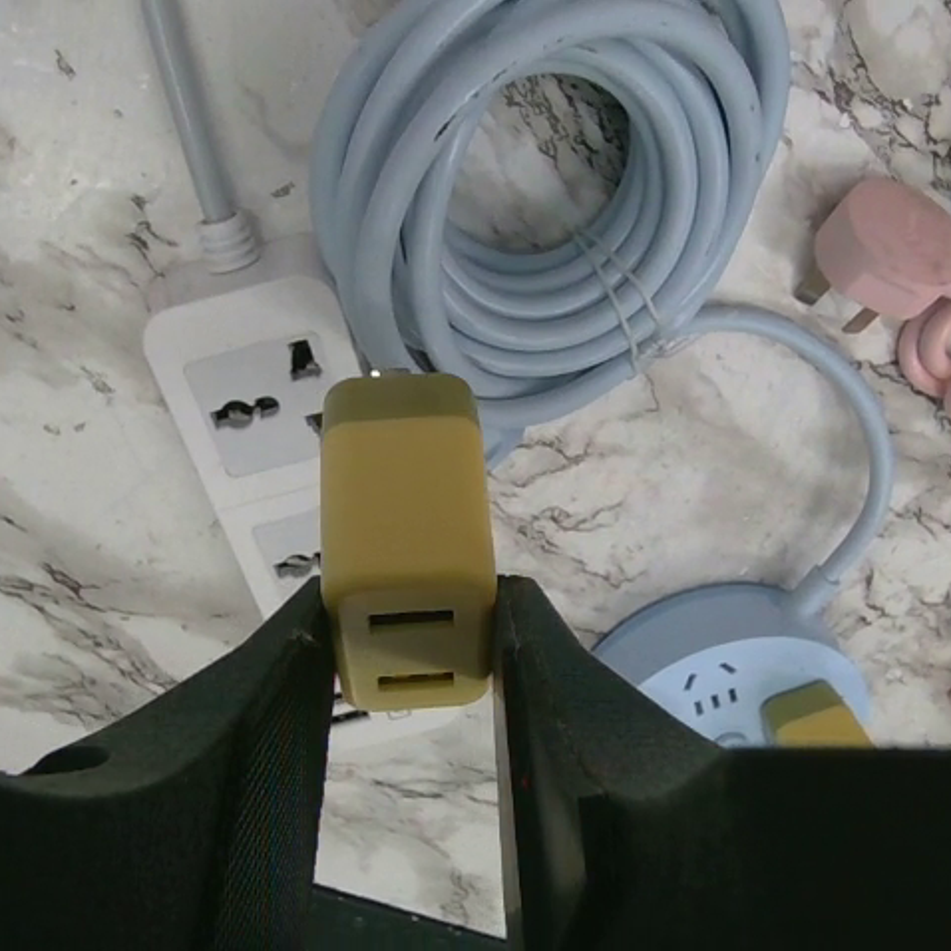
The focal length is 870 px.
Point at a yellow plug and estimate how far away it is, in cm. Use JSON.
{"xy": [406, 522], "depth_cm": 12.8}
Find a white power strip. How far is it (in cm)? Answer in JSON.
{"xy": [249, 345], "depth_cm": 20.7}
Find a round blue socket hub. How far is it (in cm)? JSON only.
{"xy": [717, 647], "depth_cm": 28.6}
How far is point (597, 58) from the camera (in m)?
0.171
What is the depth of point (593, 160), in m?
0.226
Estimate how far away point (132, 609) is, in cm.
27.9
